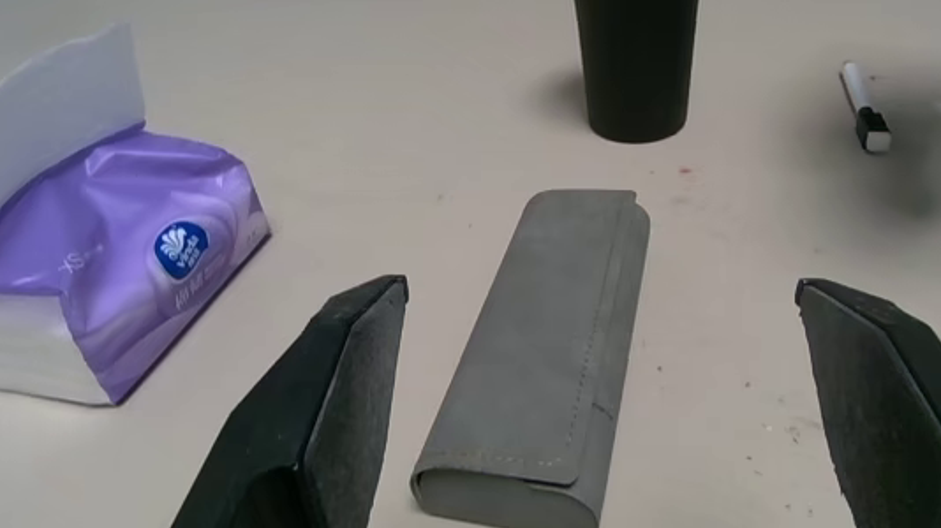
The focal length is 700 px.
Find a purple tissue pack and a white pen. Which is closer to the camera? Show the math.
Purple tissue pack: at (110, 227), depth ~ 27.7 cm
White pen: at (874, 134), depth ~ 36.5 cm
Compare the depths: 27.7 < 36.5
Answer: purple tissue pack
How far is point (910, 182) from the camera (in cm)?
34.4
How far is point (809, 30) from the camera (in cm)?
51.6
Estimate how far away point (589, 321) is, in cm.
24.5
